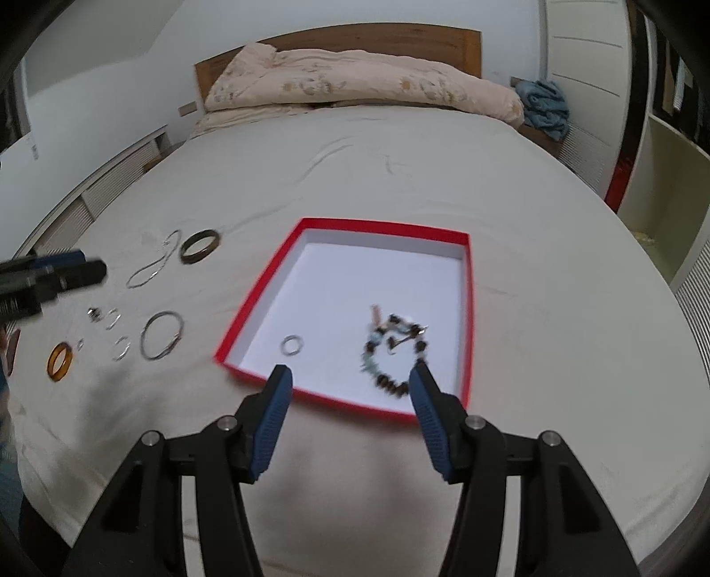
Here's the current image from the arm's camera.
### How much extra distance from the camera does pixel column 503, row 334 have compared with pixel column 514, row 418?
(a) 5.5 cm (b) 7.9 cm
a

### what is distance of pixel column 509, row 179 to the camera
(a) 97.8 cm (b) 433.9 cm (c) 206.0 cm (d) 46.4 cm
d

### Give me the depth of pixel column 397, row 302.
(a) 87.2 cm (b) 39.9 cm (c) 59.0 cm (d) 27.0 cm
d

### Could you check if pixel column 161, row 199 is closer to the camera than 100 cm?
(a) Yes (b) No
a

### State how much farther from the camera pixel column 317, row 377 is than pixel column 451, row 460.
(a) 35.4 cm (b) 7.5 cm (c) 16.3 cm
c

